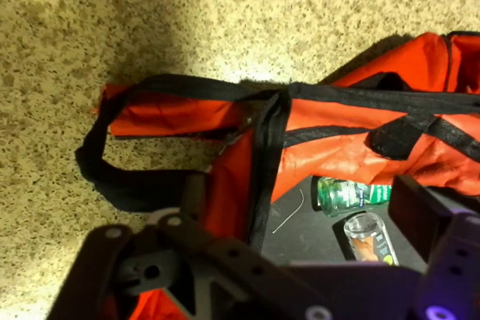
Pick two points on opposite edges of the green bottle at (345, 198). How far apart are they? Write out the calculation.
Real size ~ 5.4 cm
Edge pixels: (317, 195), (379, 203)
Apparent size = sqrt((379 - 317)**2 + (203 - 195)**2) = 63 px
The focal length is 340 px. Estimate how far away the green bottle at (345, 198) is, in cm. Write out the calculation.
Distance from the camera = focal length * real size / apparent size = 340 * 5.4 / 63 = 29.1 cm
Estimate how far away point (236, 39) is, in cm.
28.2
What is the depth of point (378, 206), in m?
0.337
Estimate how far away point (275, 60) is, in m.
0.293
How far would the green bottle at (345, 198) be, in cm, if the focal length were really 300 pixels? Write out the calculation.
Distance from the camera = focal length * real size / apparent size = 300 * 5.4 / 63 = 25.7 cm
